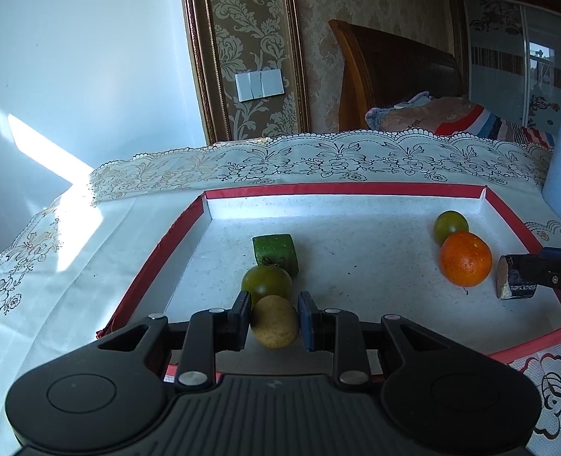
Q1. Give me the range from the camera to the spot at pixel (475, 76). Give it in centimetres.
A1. 226.3 cm.

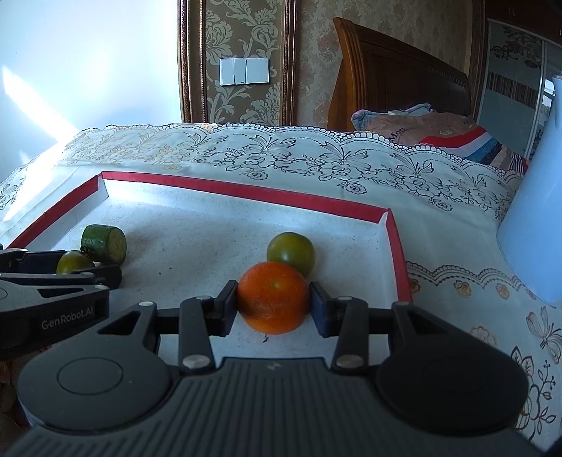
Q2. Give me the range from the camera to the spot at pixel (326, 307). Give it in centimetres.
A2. 9.9 cm.

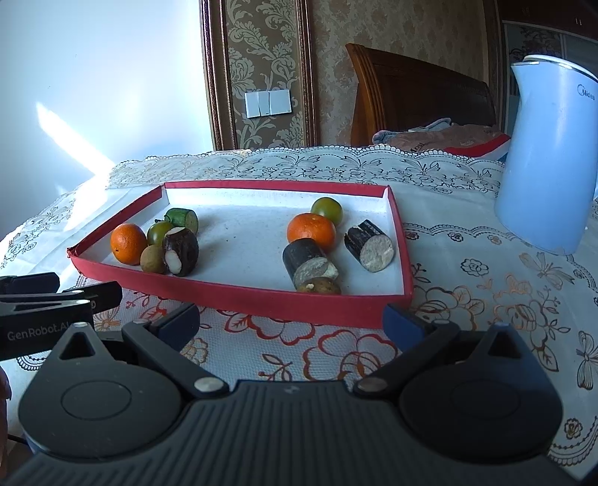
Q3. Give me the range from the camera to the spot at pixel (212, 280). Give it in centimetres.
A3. 23.5 cm.

